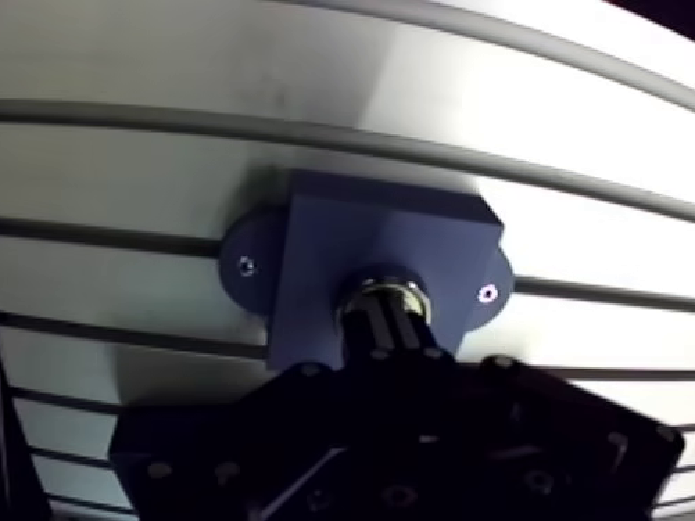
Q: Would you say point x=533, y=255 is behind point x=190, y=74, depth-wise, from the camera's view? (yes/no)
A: yes
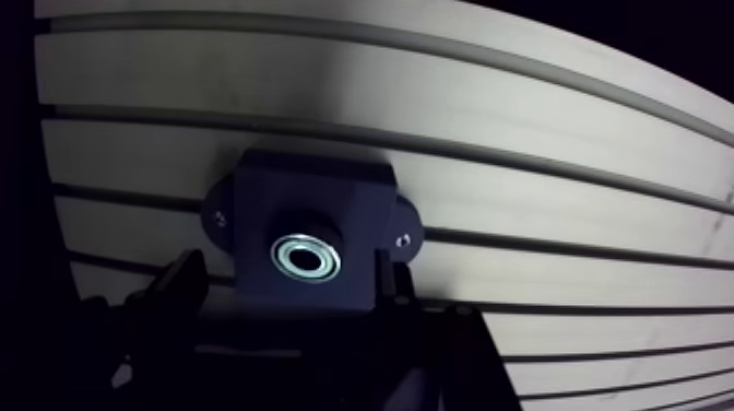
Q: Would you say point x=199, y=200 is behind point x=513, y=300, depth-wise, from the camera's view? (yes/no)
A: no
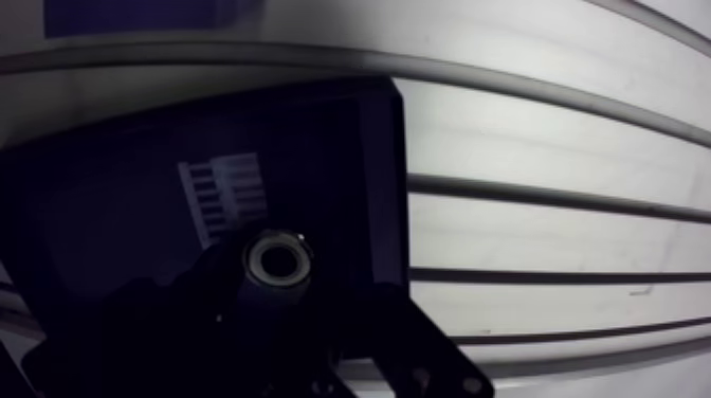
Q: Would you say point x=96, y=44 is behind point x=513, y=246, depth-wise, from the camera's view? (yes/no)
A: no
